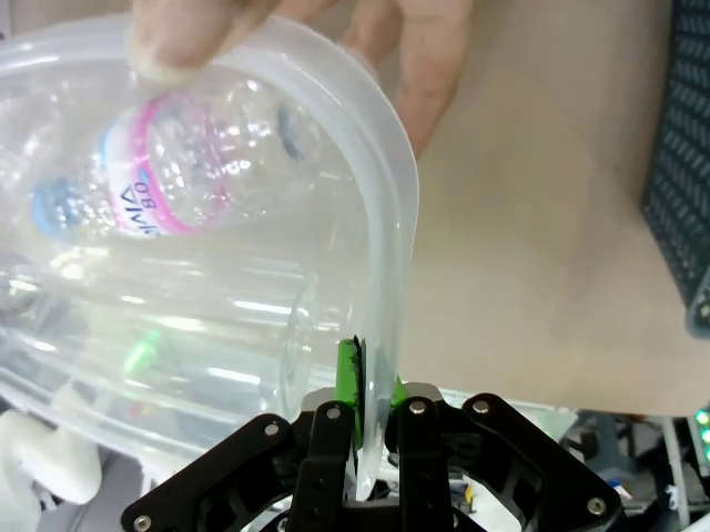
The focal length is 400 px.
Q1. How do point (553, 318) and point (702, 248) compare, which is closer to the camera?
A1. point (702, 248)

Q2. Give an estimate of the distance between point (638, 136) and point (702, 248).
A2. 113 millimetres

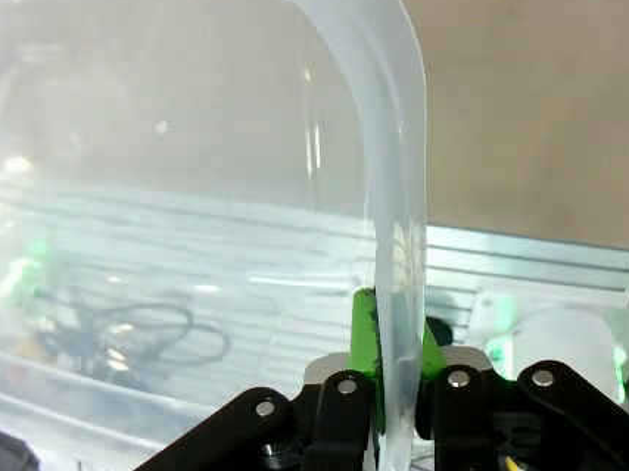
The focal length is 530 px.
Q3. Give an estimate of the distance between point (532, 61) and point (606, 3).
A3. 59 millimetres

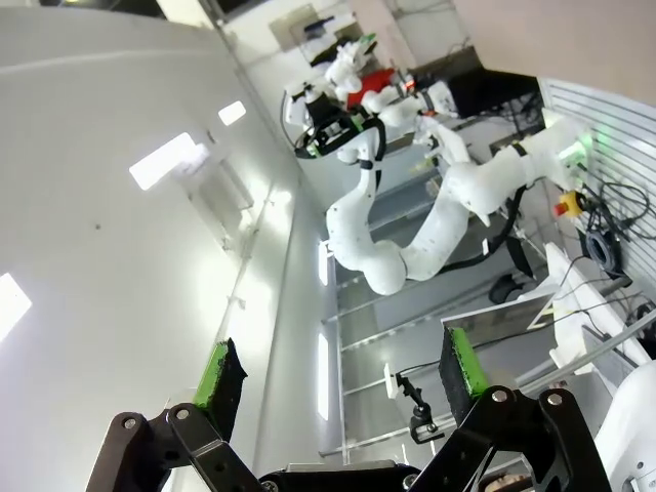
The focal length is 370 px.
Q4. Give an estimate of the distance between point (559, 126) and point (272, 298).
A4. 2449 millimetres

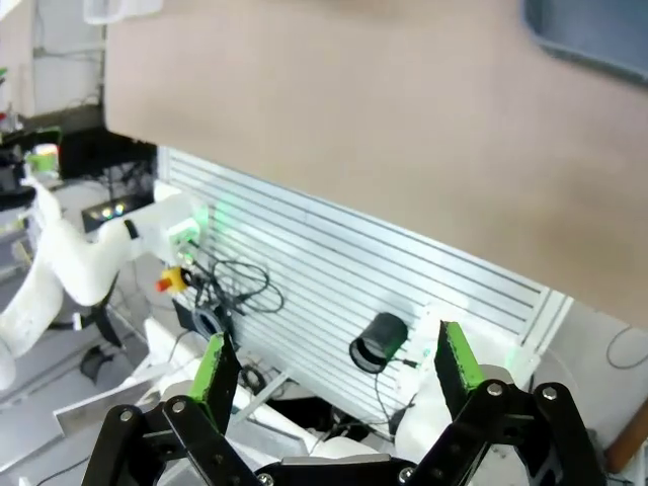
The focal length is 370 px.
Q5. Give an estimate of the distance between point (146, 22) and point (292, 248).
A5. 606 millimetres

